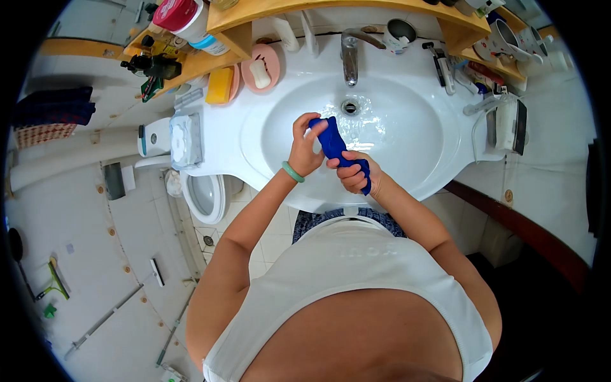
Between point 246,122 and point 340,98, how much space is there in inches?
12.75

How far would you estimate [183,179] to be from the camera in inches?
48.75

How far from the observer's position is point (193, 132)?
527mm

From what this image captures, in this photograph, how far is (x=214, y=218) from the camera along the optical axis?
1.235m

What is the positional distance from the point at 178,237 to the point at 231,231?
5.265 feet

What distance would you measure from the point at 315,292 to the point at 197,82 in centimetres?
61.2

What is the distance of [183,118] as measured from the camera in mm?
505

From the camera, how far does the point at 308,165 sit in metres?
0.422

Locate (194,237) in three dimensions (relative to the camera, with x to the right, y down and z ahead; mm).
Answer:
(-1123, 506, 1759)

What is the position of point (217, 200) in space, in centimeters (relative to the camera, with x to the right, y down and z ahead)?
(-55.4, 7.8, 118.2)

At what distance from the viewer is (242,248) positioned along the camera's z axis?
389 mm

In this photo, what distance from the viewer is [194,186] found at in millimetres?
1271

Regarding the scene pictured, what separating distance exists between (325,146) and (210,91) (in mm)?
384

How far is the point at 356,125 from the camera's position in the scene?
0.623 m

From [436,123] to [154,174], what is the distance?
6.310 feet

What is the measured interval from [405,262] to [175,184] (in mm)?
1697

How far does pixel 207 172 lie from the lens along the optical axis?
2.016 feet

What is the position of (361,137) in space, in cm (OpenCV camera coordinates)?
(19.7, -17.2, 62.3)
